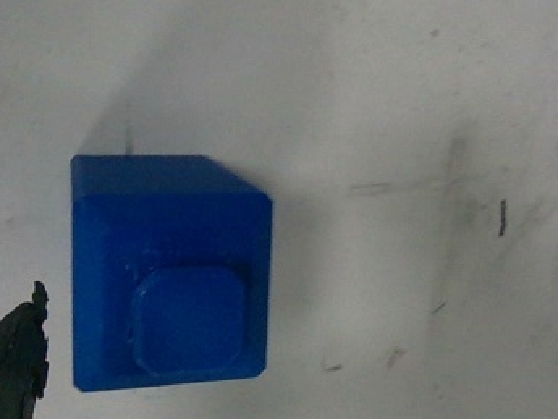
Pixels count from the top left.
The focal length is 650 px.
From the camera, how far is the point at <165, 135>?
It's about 8.1 inches away.
From this vantage point, how far off is the point at <130, 241>?
I'd say 5.2 inches.
Report the depth value at the point at <505, 31>.
Roughly 9.5 inches from the viewpoint.
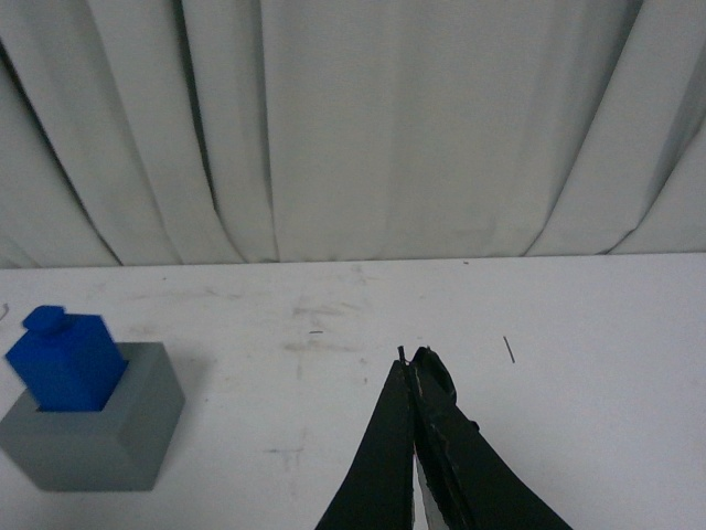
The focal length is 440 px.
From the camera, how far is the point at <95, 353>?
It's about 12.2 inches away.
From this vantage point, how far off is the point at <687, 127>?
I'd say 18.4 inches.
Report the depth value at the point at <446, 498>.
Roughly 2.8 inches from the viewpoint.
